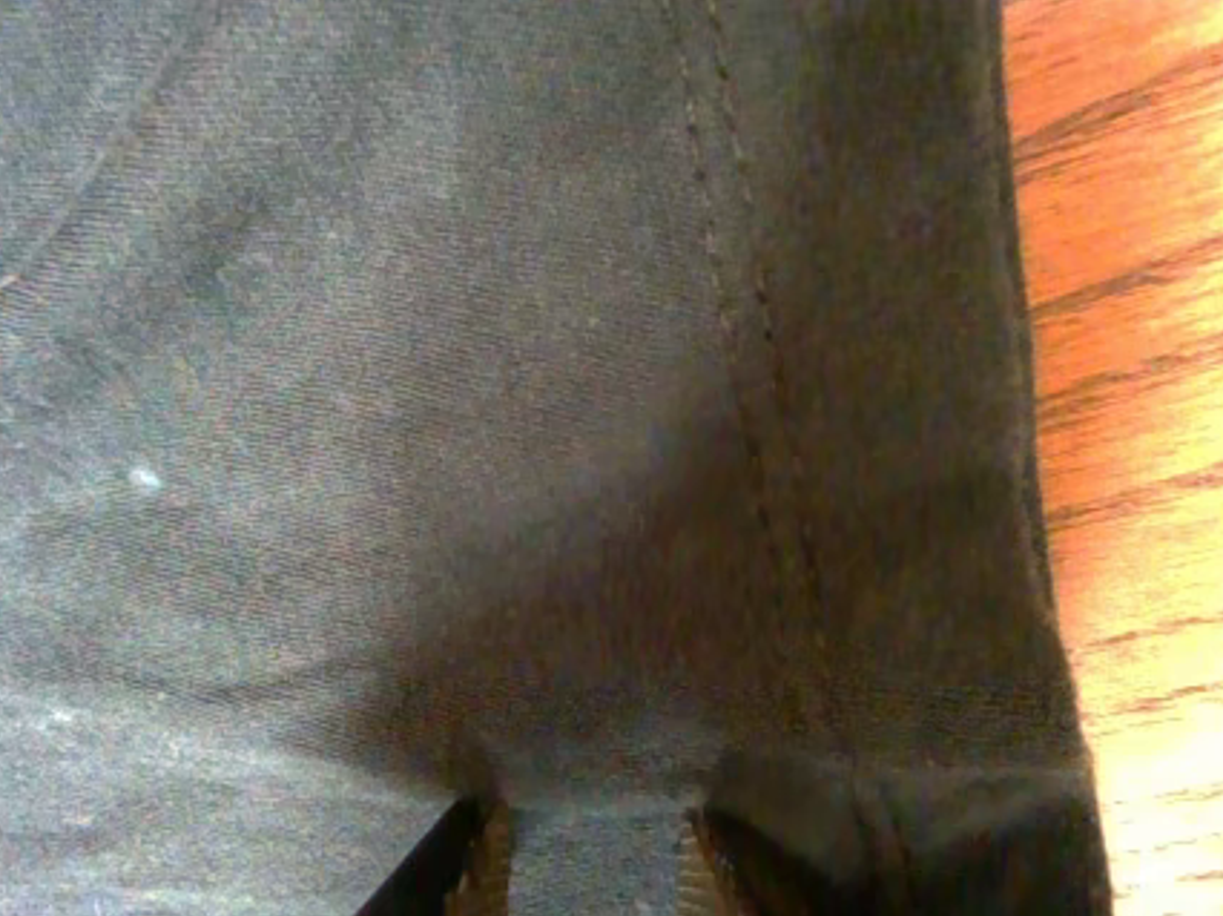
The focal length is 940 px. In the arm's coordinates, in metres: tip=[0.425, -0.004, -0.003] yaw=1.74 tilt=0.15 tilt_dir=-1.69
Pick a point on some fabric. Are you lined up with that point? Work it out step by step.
Fabric: at (354, 380)
Where the gripper would land: (594, 829)
Error right in the picture ≈ -0.021 m
Error up in the picture ≈ 0.047 m
Picture right, in the arm's axes = (cos(yaw), sin(yaw)) = (cos(1.74), sin(1.74)) = (-0.168, 0.986)
Picture up, in the arm's axes = (-sin(yaw), cos(yaw)) = (-0.986, -0.168)
Move = error right × picture right + error up × picture up = -0.021 × (-0.168, 0.986) + 0.047 × (-0.986, -0.168) = (-0.043, -0.029) m
New position = tip + move = (0.425, -0.004) + (-0.043, -0.029) = (0.382, -0.033) m
Length of the move = √((-0.043)² + (-0.029)²) = 0.052 m
Lined up (within 0.02 m)? 0.052 ≥ 0.02, so no
